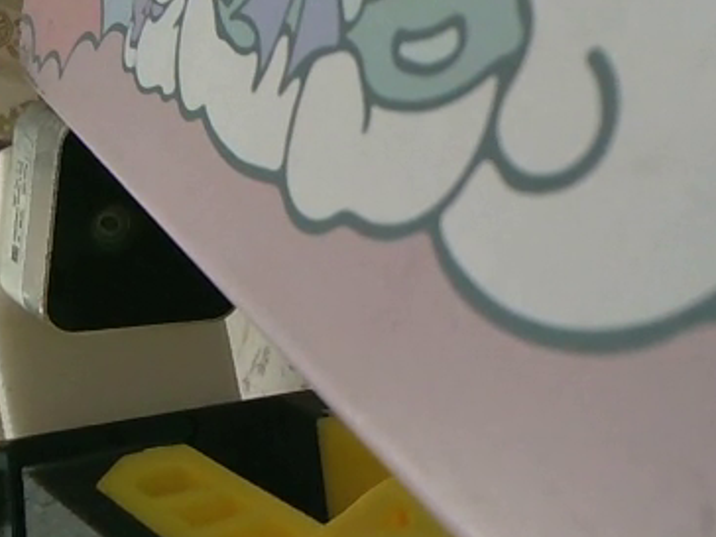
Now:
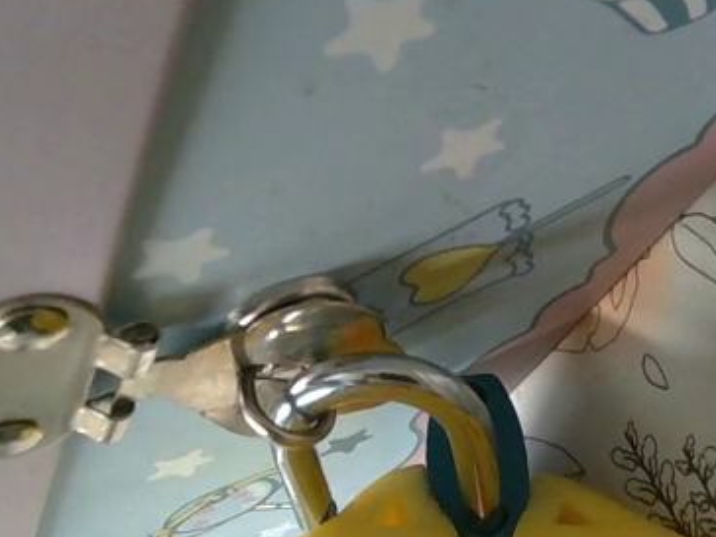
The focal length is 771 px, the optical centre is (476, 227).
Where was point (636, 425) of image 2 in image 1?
out of view
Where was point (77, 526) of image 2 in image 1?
out of view
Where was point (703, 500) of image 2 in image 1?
out of view
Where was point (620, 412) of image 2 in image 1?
out of view
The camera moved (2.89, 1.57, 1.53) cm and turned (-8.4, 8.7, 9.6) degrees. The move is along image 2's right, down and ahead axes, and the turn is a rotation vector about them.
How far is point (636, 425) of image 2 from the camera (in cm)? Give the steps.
In image 1: out of view, so can't triangulate
Depth: about 9.2 cm
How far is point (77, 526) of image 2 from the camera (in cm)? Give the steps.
In image 1: out of view, so can't triangulate
Depth: about 8.9 cm
